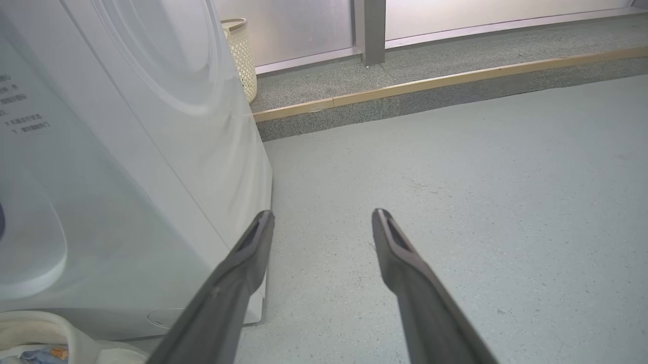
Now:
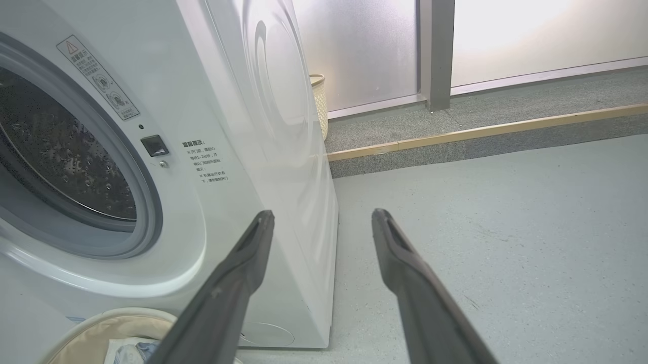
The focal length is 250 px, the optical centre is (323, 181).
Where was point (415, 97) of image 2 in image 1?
[350, 50]
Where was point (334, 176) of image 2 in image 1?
[266, 138]
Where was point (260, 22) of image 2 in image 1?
out of view
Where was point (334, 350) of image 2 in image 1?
[269, 321]
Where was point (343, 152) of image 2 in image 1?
[274, 111]
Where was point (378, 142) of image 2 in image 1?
[313, 99]
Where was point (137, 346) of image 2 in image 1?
[22, 356]
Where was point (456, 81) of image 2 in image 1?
[390, 34]
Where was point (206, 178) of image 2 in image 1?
[17, 126]
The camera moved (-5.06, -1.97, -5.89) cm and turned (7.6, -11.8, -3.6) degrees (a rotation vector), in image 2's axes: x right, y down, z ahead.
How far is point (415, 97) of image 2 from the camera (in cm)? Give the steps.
Match in image 1: (350, 50)
Lens distortion: small
Without the rotation = (350, 50) rotated by (-7.6, 11.8, 3.6) degrees = (408, 88)
Parallax in y = 88 - 97 = -9 px, too small to triangulate
Depth ≈ 115.6 cm
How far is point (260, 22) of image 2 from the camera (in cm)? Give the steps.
Match in image 1: out of view, so can't triangulate
Depth ≈ 33.1 cm
